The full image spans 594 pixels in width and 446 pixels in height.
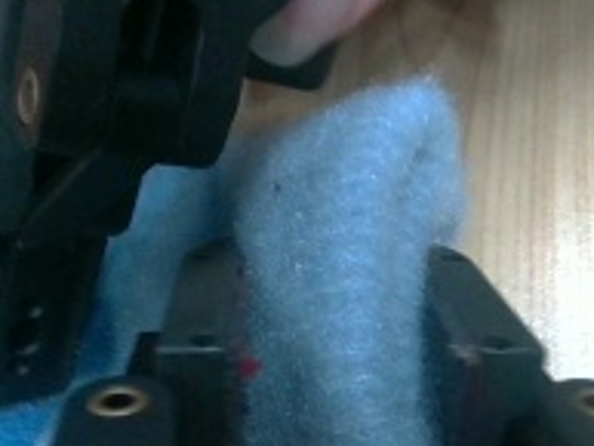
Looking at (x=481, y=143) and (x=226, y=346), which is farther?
(x=481, y=143)

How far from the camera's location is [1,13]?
0.069m

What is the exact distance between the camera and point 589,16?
14.5 centimetres

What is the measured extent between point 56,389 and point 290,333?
0.036 metres

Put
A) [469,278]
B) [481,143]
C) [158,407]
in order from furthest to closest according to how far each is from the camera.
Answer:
[481,143] > [469,278] > [158,407]

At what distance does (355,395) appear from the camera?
0.078 m

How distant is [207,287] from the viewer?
8.4 centimetres

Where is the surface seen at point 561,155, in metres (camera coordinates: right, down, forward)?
(0.049, -0.012, 0.127)

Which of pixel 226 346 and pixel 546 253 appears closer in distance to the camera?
pixel 226 346

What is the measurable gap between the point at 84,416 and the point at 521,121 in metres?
0.102

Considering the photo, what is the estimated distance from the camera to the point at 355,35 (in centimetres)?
15.5

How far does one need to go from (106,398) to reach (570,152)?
3.83 inches

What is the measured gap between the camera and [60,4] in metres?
0.061

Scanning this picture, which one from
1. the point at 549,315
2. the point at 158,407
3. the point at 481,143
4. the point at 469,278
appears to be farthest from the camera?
the point at 481,143

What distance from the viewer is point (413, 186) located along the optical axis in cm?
10.0

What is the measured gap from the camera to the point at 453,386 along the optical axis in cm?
7.4

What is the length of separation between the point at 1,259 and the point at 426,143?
0.206 feet

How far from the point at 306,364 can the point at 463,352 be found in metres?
0.020

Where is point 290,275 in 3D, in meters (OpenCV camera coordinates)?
(-0.001, 0.007, 0.090)

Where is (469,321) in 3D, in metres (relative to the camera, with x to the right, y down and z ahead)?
(0.020, 0.012, 0.078)

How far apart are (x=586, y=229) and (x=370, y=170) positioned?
0.047m

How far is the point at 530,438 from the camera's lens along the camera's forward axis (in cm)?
6.9

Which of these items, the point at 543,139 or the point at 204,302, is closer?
the point at 204,302
